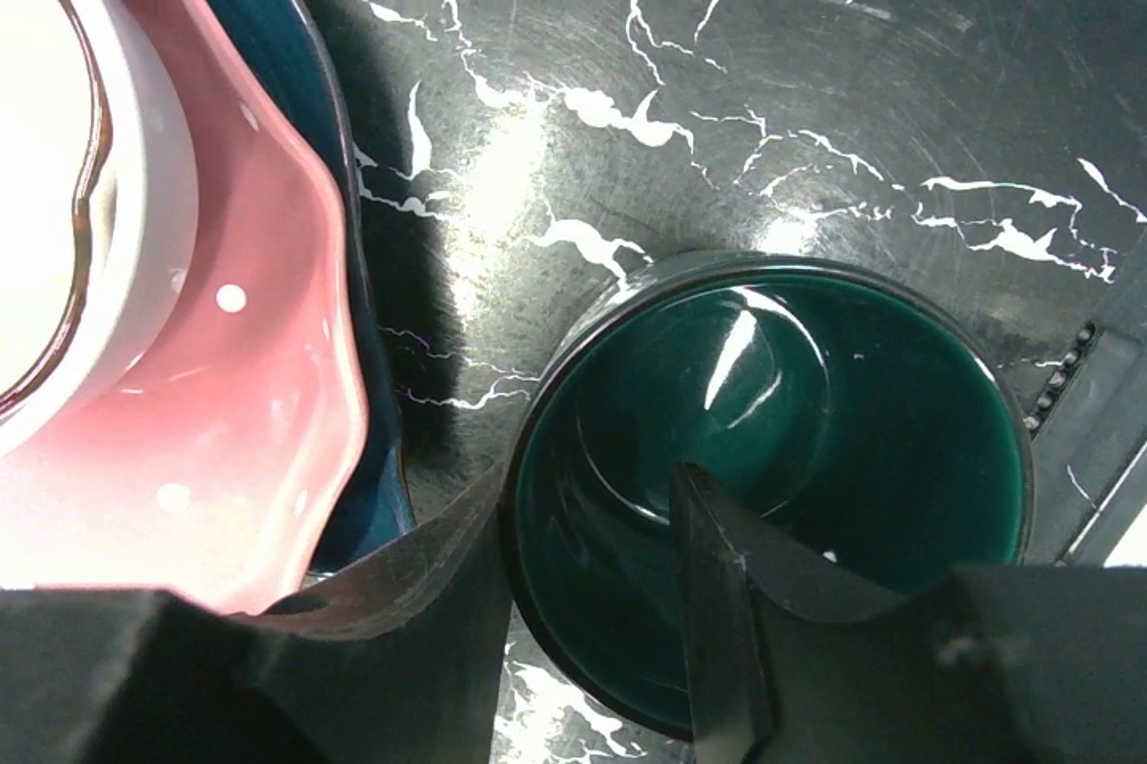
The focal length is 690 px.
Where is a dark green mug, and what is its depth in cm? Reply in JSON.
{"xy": [770, 366], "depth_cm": 18.3}
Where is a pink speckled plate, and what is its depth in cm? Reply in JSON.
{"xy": [169, 489], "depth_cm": 16.1}
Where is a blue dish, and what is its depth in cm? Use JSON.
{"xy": [287, 40], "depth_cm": 14.1}
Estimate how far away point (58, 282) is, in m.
0.125
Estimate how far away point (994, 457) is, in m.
0.121
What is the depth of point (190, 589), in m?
0.163
